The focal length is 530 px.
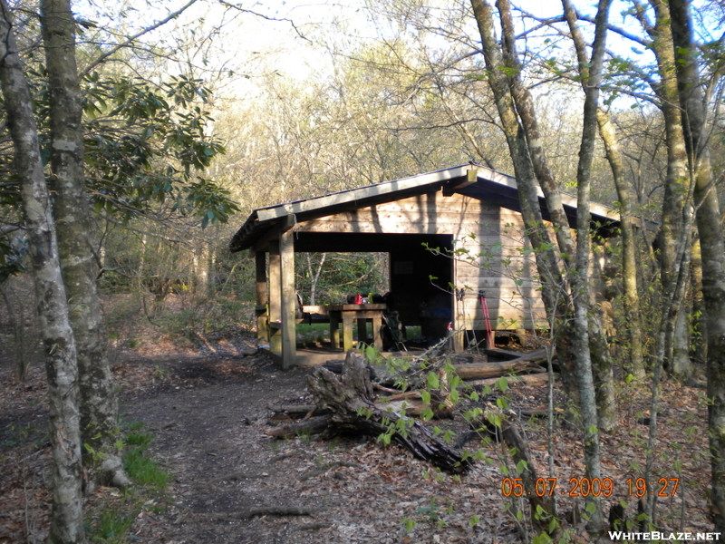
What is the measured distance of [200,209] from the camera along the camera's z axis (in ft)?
21.2

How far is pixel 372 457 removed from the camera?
561 cm

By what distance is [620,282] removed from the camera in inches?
362

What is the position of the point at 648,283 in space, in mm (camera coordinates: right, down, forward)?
(4351, 172, 8109)

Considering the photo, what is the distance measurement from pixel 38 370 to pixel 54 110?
8143mm

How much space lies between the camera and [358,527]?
4188 millimetres

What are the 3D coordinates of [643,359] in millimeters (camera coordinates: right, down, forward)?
(4406, 1369, 8344)

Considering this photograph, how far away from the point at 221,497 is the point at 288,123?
17.3 metres

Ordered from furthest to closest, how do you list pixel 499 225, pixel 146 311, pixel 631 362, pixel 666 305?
pixel 146 311 → pixel 499 225 → pixel 631 362 → pixel 666 305

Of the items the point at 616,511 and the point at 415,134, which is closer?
the point at 616,511

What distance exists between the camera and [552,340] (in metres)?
3.21

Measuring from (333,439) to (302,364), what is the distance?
4.15 metres

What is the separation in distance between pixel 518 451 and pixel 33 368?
10747 millimetres

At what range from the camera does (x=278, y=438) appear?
20.7 ft

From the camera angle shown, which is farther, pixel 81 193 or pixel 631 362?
pixel 631 362

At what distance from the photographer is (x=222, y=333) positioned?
16.7m

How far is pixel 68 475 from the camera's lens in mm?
3424

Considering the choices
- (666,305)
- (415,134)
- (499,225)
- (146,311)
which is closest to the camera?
(666,305)

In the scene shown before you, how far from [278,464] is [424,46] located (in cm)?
1097

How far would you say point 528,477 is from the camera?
3568mm

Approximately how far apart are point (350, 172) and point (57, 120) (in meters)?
15.5

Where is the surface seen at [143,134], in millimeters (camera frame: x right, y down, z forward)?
(-2477, -1554, 6031)

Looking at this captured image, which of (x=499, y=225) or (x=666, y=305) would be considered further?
(x=499, y=225)
